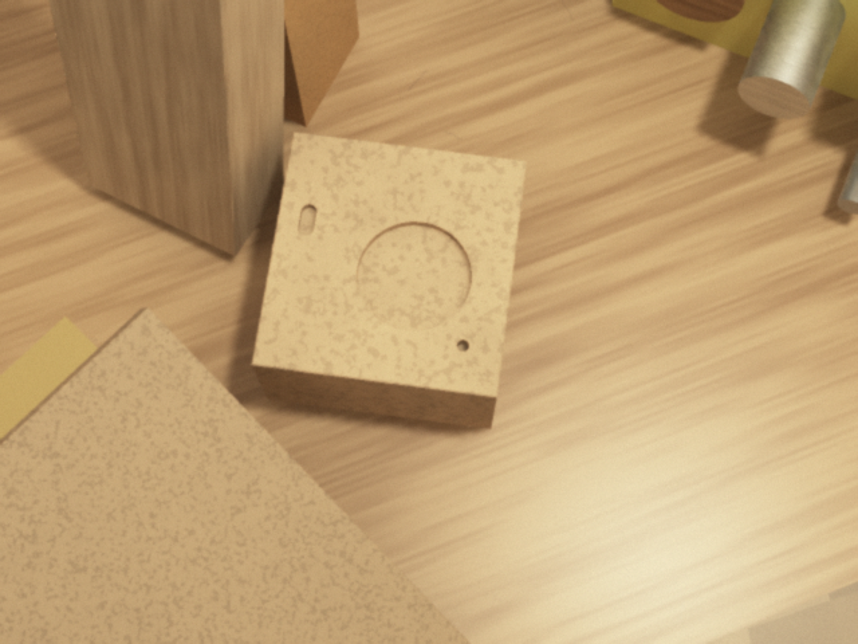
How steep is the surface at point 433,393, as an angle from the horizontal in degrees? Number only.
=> 88
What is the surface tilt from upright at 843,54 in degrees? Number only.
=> 0
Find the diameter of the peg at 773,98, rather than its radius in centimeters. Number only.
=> 3
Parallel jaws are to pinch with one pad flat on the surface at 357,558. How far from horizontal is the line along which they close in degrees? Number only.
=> 66
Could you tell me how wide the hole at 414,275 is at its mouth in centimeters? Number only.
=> 4
